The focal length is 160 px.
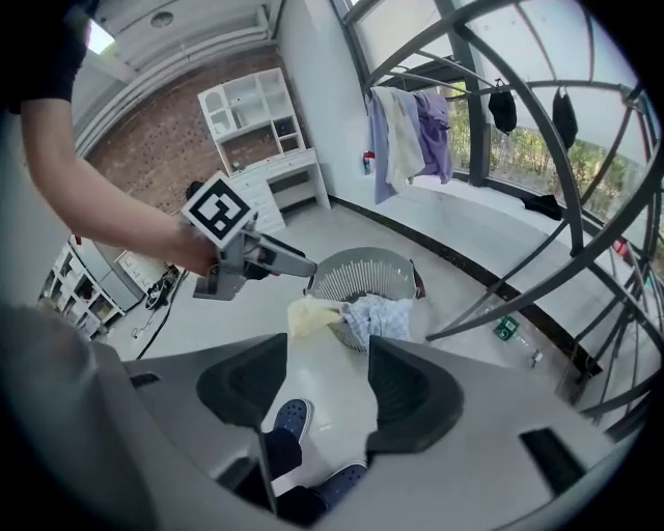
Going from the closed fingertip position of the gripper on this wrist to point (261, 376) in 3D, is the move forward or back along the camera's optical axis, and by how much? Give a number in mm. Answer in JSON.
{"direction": "back", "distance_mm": 42}

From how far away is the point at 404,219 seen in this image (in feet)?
3.363

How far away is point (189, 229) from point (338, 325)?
39.8cm

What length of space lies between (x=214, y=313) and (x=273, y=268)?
3.610ft

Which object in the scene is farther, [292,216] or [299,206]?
[299,206]

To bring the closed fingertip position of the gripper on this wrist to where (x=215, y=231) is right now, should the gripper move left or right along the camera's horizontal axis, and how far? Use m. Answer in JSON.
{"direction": "left", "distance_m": 0.118}

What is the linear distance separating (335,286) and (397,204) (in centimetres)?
77.0

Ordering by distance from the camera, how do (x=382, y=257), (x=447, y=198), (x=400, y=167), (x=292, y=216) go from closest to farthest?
(x=400, y=167)
(x=382, y=257)
(x=447, y=198)
(x=292, y=216)

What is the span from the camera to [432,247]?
88.3 cm

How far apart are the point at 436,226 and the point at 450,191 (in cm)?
21.4

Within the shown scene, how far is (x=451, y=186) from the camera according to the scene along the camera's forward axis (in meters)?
0.696

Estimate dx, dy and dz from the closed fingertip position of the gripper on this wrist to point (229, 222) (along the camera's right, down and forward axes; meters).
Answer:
(-0.103, -0.096, 0.048)

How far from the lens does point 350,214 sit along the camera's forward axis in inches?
65.09

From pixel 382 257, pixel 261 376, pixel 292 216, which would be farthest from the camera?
pixel 292 216

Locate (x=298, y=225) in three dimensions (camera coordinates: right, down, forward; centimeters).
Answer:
(-35.5, -41.1, 176.6)

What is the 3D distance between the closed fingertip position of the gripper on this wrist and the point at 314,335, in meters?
0.642

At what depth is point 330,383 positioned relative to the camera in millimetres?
501

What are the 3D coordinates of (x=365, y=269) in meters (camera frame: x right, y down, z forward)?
(0.156, 0.034, 0.653)

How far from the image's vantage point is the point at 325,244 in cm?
129.4

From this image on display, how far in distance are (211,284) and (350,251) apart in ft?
1.631

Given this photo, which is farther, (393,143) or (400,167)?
(400,167)

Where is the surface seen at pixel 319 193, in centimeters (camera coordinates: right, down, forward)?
(-13.6, -92.6, 204.1)

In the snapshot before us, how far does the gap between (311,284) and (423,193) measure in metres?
0.788

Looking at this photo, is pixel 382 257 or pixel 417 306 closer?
pixel 382 257

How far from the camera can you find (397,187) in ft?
1.609

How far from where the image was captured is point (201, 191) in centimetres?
13.4

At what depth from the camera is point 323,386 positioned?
49.7 centimetres
